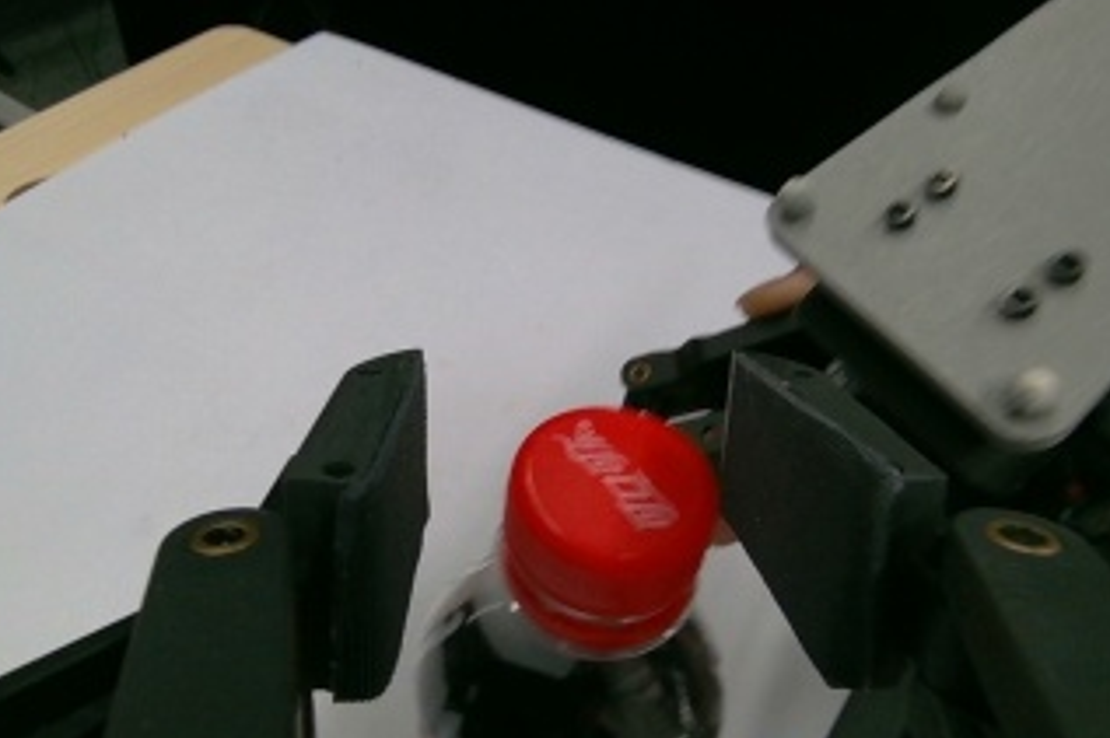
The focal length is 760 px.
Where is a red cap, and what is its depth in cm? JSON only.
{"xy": [611, 505], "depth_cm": 11.2}
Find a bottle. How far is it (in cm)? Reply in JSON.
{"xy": [569, 690], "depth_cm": 12.9}
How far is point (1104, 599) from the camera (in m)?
0.064
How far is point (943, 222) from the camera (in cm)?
11.6
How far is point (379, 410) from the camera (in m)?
0.094
